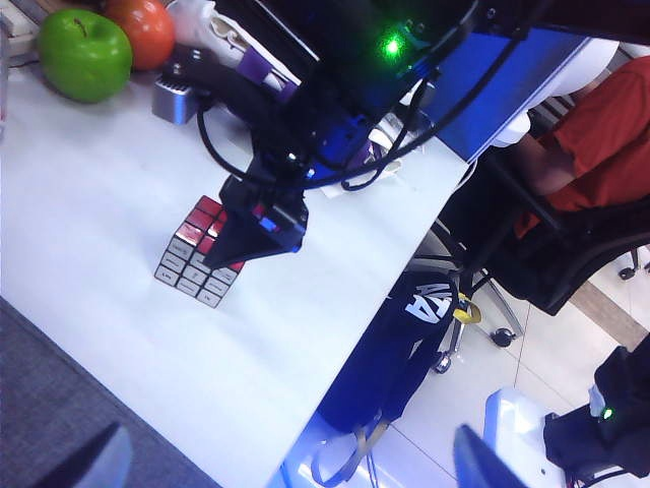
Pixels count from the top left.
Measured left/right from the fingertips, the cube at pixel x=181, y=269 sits 11.6 centimeters to the left.
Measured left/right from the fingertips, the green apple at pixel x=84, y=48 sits 21.6 centimeters to the left.
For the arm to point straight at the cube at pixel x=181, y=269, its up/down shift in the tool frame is 11.8 centimeters down.
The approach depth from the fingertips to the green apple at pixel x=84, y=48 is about 37.9 centimeters.
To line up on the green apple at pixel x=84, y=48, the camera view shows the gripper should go up.
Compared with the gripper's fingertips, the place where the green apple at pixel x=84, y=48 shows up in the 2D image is higher.
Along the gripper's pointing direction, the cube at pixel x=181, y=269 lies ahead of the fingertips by 25.0 centimeters.
